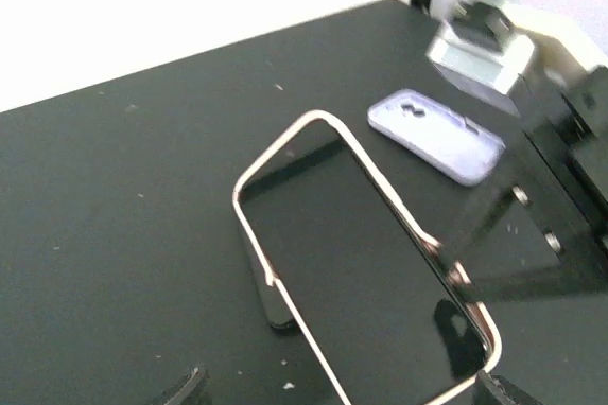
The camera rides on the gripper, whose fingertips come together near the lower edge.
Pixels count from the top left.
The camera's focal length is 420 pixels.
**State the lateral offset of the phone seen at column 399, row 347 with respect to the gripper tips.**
right by 2.5 centimeters

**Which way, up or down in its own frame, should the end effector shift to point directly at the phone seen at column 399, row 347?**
down

